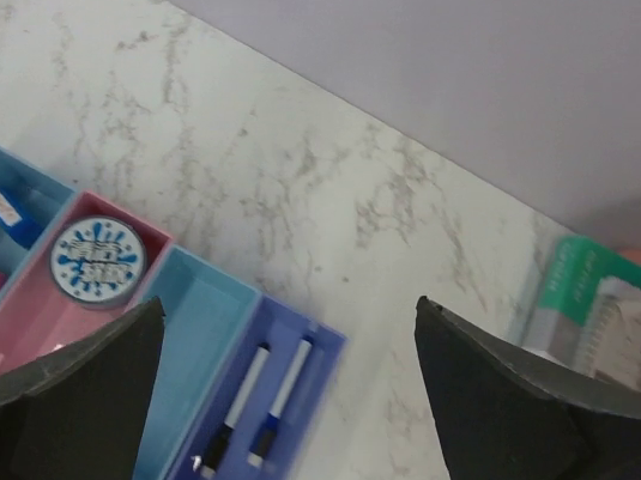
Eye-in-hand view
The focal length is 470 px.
Prompt: So how far away from us is the spot at pixel <126, 159> in this picture in mm? Return JSON.
Response: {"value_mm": 410}

Prompt: Camera-to-spot at pixel <538, 289> range in mm? Return JSON.
Response: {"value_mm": 498}

Prompt: How far is the spot at pixel <95, 409> from me, looking through this camera in mm? Return JSON.
Response: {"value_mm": 96}

